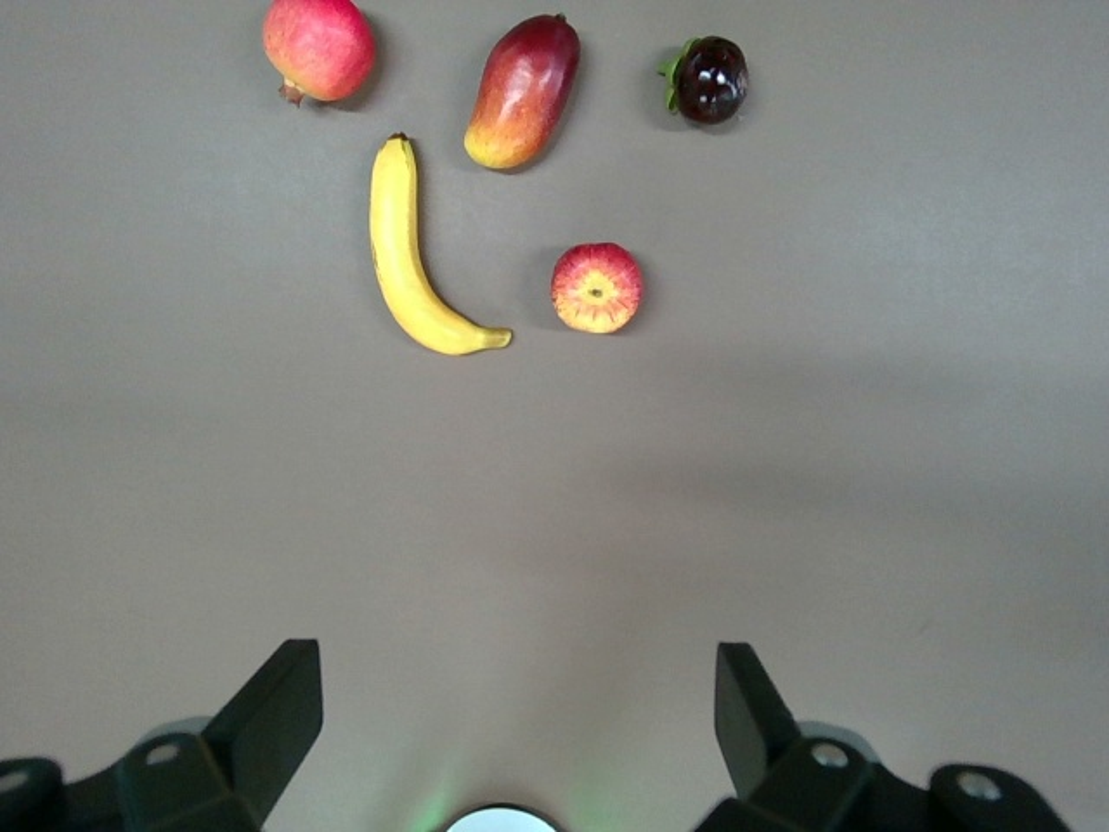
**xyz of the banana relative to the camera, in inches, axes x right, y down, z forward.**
(-4.5, -3.6, 22.1)

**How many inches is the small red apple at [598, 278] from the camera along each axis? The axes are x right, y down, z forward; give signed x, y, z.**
(1.2, -4.5, 20.6)

